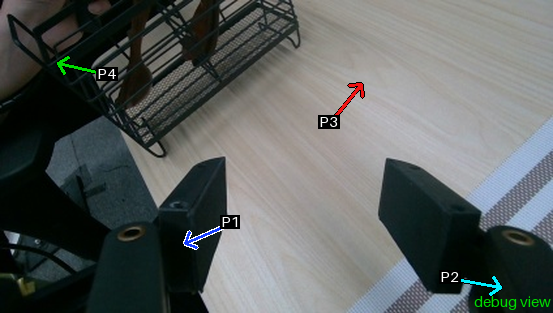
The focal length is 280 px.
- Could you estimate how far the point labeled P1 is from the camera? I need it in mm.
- I'd estimate 69 millimetres.
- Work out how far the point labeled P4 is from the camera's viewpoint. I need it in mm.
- Maybe 189 millimetres.
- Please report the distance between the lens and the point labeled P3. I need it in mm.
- Depth: 270 millimetres.
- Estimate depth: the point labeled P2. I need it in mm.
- The point labeled P2 sits about 54 millimetres away.
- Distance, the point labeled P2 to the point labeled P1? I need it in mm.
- That's roughly 66 millimetres.
